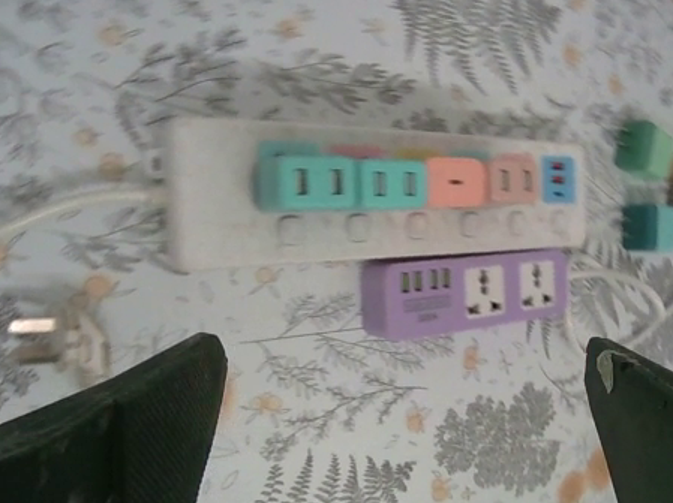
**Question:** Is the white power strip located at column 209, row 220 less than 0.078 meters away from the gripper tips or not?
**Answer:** nope

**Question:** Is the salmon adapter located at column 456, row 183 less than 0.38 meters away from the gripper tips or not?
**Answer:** yep

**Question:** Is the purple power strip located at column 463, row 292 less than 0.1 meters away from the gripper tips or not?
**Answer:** nope

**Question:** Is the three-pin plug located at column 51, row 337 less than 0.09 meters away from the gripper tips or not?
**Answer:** nope

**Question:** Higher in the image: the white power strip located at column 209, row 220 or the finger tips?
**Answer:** the white power strip located at column 209, row 220

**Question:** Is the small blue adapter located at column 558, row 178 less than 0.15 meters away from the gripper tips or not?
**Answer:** nope

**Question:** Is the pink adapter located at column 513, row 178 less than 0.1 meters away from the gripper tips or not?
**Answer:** nope

